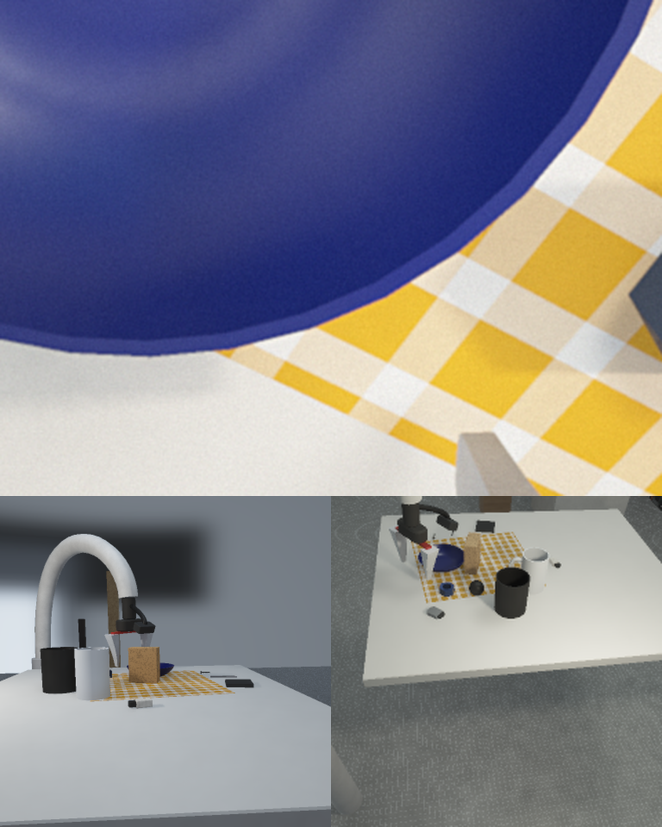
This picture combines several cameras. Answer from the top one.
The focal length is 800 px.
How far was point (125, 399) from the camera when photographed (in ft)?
0.541

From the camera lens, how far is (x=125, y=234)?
12.8 centimetres

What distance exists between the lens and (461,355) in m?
0.162

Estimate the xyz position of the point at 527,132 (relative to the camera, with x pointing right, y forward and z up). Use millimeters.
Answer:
(27, 109, 16)

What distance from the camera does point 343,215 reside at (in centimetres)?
12.4

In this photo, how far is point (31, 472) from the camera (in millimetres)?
173

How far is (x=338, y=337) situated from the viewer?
0.522ft

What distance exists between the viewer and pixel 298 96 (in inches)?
5.03

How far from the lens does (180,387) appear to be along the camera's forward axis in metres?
0.164

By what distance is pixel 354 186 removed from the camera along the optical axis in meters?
0.124

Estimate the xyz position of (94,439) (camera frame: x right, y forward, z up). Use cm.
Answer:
(-5.0, 17.0, -4.1)
